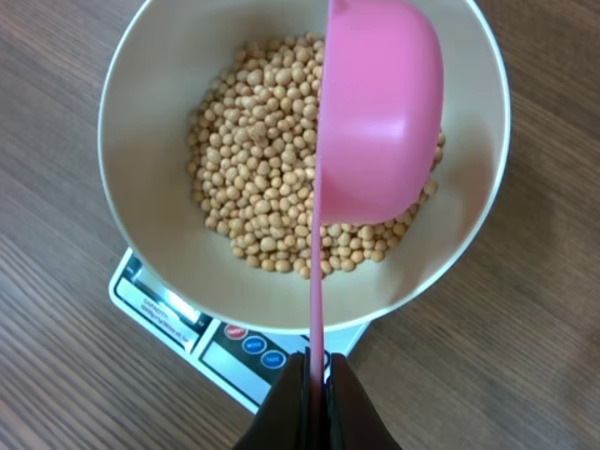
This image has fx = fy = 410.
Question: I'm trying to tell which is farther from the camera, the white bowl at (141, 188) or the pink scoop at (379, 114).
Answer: the white bowl

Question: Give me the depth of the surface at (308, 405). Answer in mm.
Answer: 73mm

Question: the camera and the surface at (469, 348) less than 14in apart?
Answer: yes

